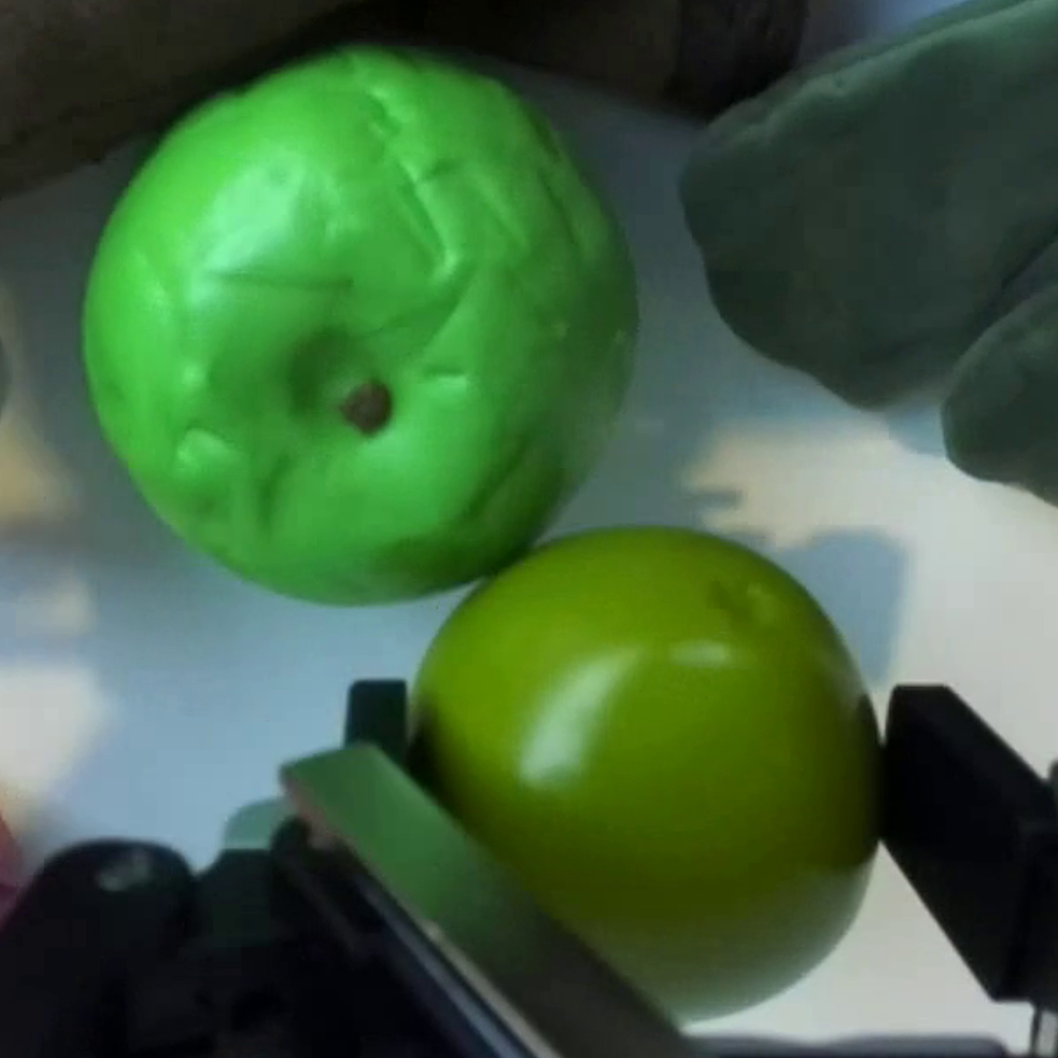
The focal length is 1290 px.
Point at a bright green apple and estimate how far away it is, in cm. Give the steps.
Location: (358, 310)
Opposite edges: (133, 481), (587, 181)
Apparent size = √((587 - 133)² + (481 - 181)²) = 544 px
Actual size ≈ 7.5 cm
Depth = focal length · actual size / apparent size = 1290 · 7.5 / 544 = 17.8 cm
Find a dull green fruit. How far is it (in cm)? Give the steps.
Location: (650, 761)
Opposite edges: (500, 574), (849, 924)
Apparent size = √((849 - 500)² + (924 - 574)²) = 494 px
Actual size ≈ 6.0 cm
Depth = focal length · actual size / apparent size = 1290 · 6.0 / 494 = 15.7 cm
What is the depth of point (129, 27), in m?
0.17
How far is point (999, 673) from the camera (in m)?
0.25
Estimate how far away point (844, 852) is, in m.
0.15
